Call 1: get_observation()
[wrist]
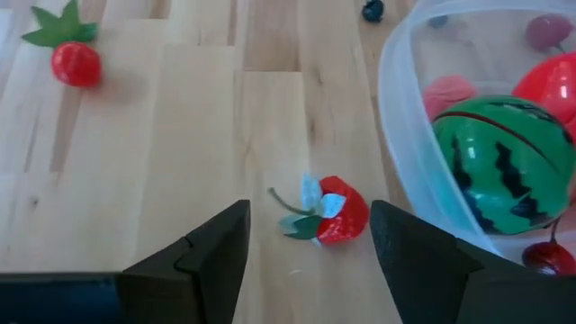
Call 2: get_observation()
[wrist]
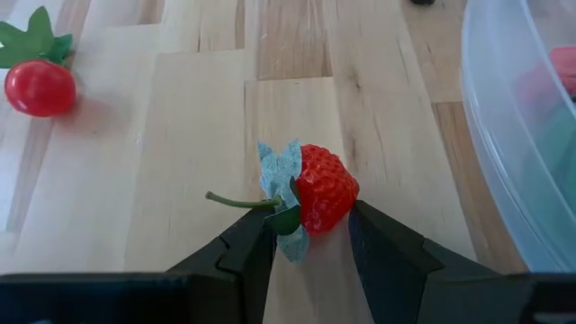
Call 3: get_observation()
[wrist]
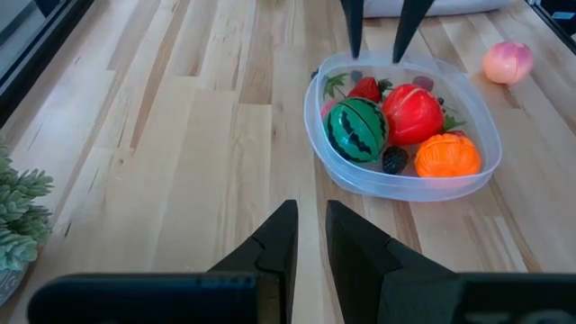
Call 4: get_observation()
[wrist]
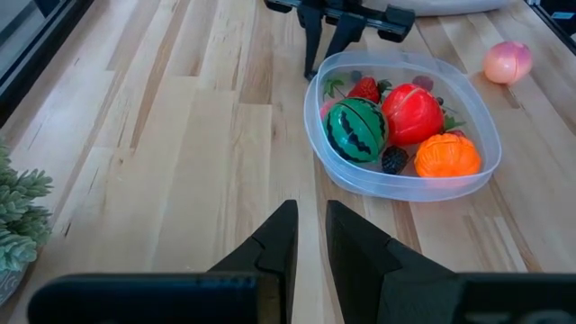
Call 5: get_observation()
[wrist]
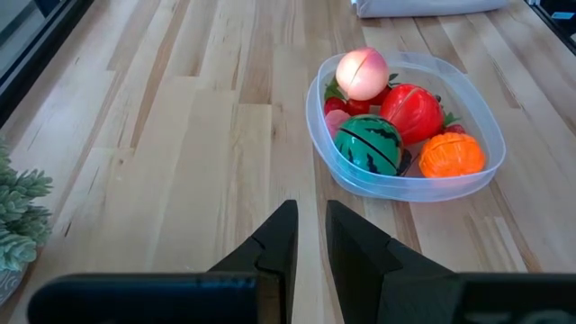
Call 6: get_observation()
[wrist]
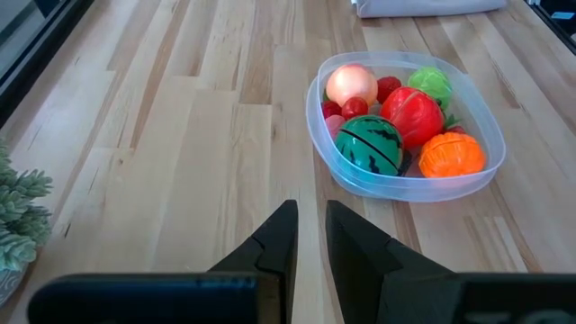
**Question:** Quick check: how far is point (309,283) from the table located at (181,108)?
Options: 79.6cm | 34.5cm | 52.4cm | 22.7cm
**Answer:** 22.7cm

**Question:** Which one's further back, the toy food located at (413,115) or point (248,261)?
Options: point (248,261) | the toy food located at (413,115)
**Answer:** the toy food located at (413,115)

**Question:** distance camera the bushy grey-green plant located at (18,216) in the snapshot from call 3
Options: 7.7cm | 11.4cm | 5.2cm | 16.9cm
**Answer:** 16.9cm

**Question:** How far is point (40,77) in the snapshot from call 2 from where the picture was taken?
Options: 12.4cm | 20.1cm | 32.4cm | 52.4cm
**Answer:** 12.4cm

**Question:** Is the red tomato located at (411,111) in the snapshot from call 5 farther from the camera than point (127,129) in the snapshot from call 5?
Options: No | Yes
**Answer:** No

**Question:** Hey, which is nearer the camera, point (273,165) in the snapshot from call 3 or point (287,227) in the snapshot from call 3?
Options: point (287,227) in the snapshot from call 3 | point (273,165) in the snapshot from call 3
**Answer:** point (287,227) in the snapshot from call 3

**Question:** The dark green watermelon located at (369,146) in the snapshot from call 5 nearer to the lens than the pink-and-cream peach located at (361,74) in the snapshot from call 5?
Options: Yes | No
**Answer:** Yes

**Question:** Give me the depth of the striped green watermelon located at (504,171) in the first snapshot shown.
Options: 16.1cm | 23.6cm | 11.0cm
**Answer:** 11.0cm

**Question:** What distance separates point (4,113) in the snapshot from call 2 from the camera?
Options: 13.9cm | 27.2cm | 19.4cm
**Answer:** 13.9cm

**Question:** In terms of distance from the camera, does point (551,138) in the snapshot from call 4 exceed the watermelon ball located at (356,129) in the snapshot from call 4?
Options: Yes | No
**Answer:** Yes

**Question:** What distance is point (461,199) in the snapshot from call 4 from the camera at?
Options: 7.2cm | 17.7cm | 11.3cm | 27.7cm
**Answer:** 27.7cm

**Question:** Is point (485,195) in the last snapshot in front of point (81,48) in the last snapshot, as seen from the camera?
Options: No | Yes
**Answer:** Yes

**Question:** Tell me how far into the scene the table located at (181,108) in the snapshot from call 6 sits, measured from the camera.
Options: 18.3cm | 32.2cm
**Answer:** 32.2cm

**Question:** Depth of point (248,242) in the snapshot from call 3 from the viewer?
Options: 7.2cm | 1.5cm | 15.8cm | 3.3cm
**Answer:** 7.2cm

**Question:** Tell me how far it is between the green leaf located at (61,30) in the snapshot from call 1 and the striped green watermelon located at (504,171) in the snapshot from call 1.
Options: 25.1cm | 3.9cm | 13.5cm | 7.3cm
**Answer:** 25.1cm

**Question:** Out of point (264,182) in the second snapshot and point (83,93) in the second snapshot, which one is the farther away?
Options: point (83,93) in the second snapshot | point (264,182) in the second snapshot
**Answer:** point (83,93) in the second snapshot

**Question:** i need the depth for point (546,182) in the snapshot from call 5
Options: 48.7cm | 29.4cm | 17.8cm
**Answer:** 29.4cm

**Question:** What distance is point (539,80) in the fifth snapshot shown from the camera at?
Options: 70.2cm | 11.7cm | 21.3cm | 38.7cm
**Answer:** 38.7cm

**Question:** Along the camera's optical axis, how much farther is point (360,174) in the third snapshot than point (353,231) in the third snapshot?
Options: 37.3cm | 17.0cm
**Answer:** 17.0cm

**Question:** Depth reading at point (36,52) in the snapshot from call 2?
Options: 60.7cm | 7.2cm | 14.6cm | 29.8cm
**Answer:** 14.6cm

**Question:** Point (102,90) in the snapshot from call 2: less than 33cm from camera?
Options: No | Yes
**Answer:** Yes

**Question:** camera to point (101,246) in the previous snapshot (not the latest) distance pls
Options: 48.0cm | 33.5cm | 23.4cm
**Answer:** 23.4cm

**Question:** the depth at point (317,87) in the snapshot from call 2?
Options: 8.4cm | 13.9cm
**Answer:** 13.9cm

